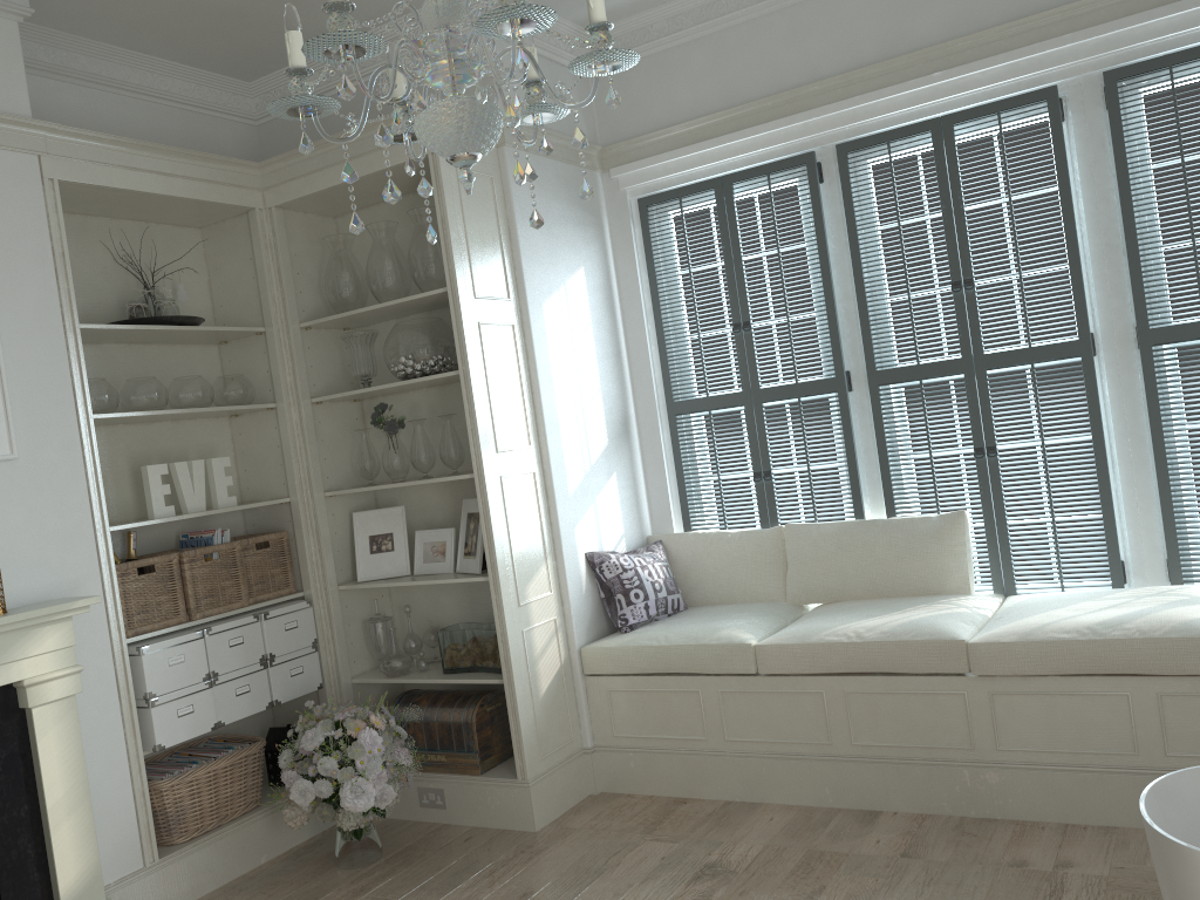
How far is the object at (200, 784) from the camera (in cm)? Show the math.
Endpoints: (193, 746), (193, 828)
Real span ≈ 32.0 cm
Span in the image = 828 - 746 = 82 px
Focal length ≈ 1040 px
Depth = focal length × real span / span in the image = 1040 × 32.0 / 82 = 405.9 cm
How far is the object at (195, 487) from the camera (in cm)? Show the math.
Endpoints: (144, 491), (235, 478)
Real span ≈ 36.9 cm
Span in the image = √((235 - 144)² + (491 - 478)²) = 92 px
Depth = focal length × real span / span in the image = 1040 × 36.9 / 92 = 417.1 cm
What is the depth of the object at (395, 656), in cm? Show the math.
Endpoints: (391, 626), (391, 676)
Real span ≈ 21.7 cm
Span in the image = 676 - 626 = 50 px
Depth = focal length × real span / span in the image = 1040 × 21.7 / 50 = 451.4 cm
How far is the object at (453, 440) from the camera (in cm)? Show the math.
Endpoints: (440, 416), (458, 470)
Real span ≈ 23.8 cm
Span in the image = √((458 - 440)² + (470 - 416)²) = 57 px
Depth = focal length × real span / span in the image = 1040 × 23.8 / 57 = 434.2 cm
